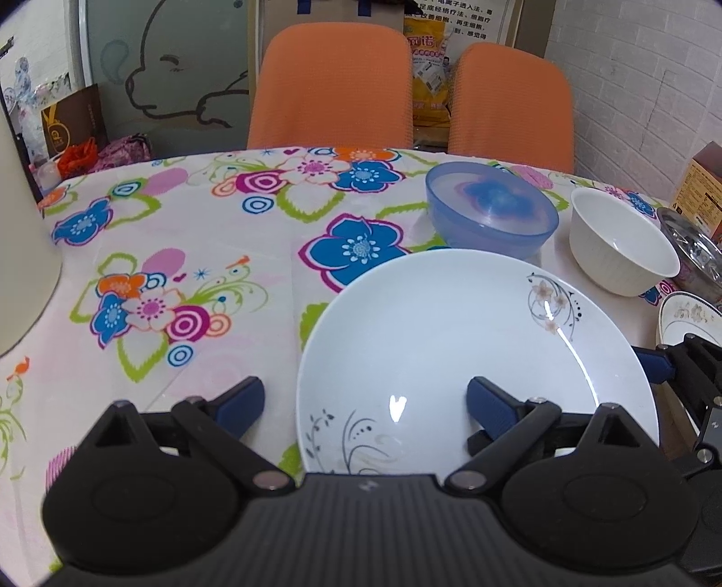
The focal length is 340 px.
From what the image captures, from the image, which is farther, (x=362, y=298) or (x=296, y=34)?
(x=296, y=34)

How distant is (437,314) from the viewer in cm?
16.9

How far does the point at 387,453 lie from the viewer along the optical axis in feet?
0.437

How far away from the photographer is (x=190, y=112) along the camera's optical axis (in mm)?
1046

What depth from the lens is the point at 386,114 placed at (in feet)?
2.121

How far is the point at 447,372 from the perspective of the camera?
0.158m

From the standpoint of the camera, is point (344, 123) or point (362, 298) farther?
point (344, 123)

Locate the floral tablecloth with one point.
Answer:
(181, 253)

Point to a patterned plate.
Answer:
(686,316)

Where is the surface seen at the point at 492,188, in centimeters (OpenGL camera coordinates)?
(9.9, 9.3, -25.4)

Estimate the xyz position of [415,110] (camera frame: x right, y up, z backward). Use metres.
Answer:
(0.139, 0.617, -0.968)

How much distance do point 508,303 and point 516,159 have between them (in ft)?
2.397

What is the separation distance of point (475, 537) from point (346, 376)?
0.101 m

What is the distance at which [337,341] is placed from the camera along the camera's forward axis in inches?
5.58

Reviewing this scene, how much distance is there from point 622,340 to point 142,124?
1.598 metres

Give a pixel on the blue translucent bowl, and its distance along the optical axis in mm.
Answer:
(492,212), 260 mm

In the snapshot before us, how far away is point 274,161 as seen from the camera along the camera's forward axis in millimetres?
315

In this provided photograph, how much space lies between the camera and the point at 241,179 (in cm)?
28.4

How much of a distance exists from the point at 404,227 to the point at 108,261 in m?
0.235

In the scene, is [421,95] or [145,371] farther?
[421,95]

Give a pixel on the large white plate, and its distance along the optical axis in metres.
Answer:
(474, 357), 0.164 metres
